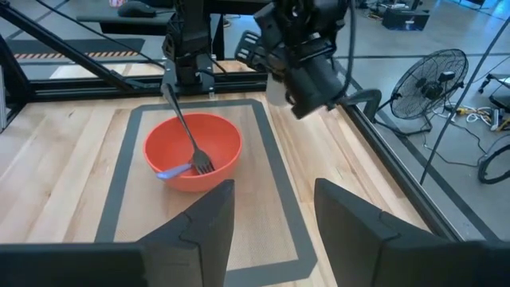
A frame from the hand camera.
Horizontally, the metal fork located at <201, 160> falls on this side of the gripper in the photo: left
The gripper is, relative to the bowl located at <217, 135> in this image, on the right.
